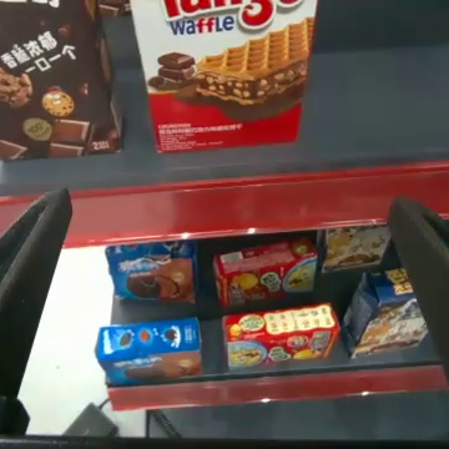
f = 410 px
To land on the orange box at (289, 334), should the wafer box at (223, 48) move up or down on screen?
down
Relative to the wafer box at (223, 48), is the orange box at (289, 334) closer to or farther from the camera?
farther
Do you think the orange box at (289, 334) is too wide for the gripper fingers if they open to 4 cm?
yes
